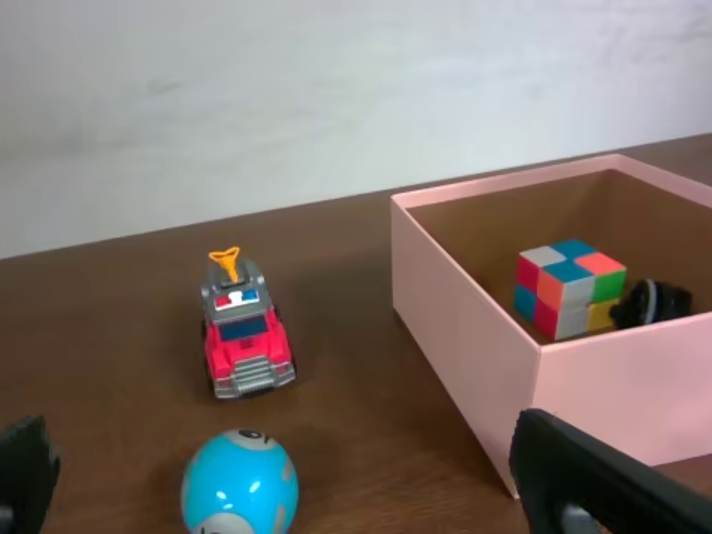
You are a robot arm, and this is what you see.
<question>If the cube at column 571, row 279 rolls and bumps the blue ball, does the blue ball get pushed right or left as the camera sees it?</question>
<answer>left</answer>
<question>If a scanner read the photo column by column starting from the right, which would it reach first: the blue ball or the cube at column 571, row 279?</question>
<answer>the cube</answer>
